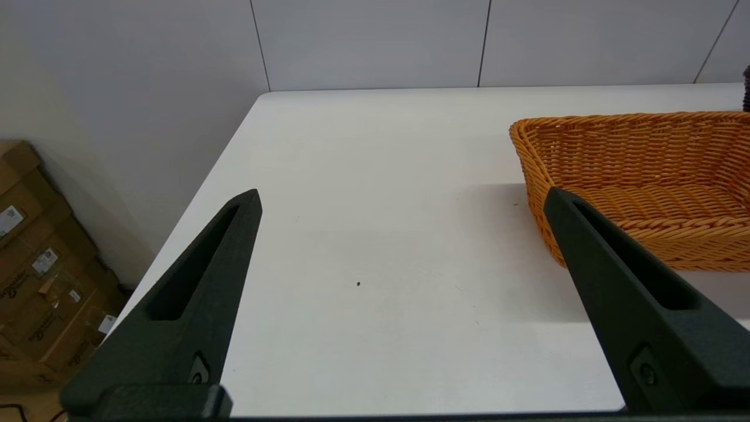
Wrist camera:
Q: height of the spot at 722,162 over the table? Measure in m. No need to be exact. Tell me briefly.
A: Its height is 0.05 m.
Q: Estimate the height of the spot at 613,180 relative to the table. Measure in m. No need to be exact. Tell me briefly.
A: It's 0.02 m up.
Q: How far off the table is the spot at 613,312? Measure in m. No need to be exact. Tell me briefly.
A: It's 0.22 m up.
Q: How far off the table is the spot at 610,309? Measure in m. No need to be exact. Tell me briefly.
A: Its height is 0.22 m.
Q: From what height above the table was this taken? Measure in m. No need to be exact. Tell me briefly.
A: It's 0.29 m up.
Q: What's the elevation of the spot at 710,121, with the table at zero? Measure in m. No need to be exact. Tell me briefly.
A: Its height is 0.09 m.
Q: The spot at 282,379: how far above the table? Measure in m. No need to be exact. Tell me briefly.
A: It's 0.00 m up.
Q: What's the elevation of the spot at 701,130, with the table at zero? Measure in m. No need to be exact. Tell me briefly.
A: It's 0.08 m up.
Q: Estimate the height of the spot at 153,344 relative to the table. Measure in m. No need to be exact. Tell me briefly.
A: Its height is 0.23 m.
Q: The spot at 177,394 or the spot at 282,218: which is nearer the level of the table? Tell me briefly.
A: It's the spot at 282,218.
